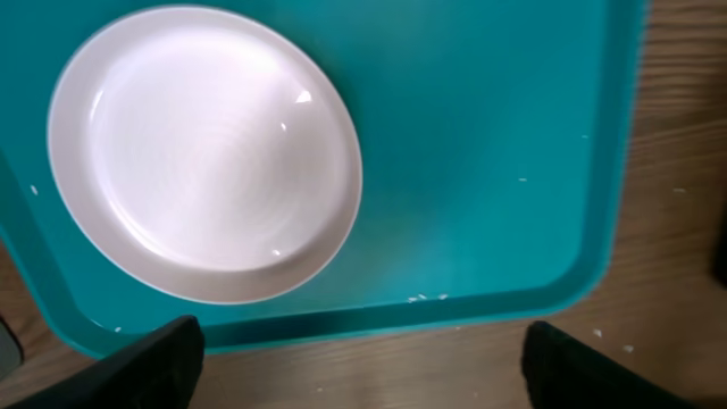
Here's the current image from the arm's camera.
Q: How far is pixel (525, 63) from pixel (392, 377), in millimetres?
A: 266
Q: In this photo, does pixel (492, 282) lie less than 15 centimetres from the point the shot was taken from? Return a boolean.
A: false
